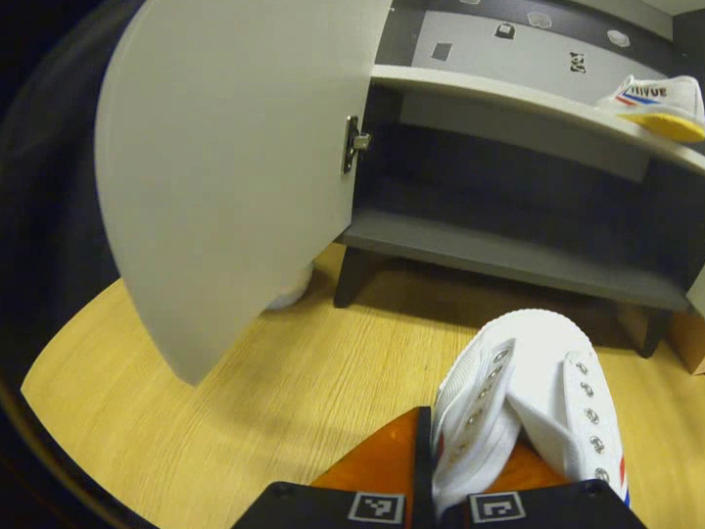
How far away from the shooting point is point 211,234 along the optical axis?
0.160 metres

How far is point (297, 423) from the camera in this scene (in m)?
0.274

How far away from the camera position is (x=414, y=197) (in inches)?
19.37

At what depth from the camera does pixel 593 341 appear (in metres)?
0.348

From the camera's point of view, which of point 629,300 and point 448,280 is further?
point 448,280

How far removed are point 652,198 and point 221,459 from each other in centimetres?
75.9

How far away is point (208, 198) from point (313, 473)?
0.261 meters

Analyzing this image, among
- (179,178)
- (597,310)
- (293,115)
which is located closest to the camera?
(179,178)

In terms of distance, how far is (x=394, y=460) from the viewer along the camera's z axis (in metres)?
0.088

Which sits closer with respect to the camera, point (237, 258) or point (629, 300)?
point (237, 258)

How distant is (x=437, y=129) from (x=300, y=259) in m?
0.404

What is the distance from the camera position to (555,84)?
0.385 meters

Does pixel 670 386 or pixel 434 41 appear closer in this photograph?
pixel 670 386

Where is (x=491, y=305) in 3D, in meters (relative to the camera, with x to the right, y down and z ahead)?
(0.210, 0.072, 0.441)

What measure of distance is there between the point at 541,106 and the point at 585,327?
379mm

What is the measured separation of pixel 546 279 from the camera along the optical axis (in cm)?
29.7

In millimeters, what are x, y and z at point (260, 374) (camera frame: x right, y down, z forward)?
(-111, 137, 327)

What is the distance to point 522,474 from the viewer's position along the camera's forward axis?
0.214 feet

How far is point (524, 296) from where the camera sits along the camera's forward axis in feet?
1.493

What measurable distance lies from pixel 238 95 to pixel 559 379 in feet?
0.694

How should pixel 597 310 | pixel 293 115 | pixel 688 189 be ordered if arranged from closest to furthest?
pixel 293 115 → pixel 688 189 → pixel 597 310

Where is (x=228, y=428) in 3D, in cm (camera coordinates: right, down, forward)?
(-14.0, 18.2, 26.2)

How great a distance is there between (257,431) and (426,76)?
42.0cm
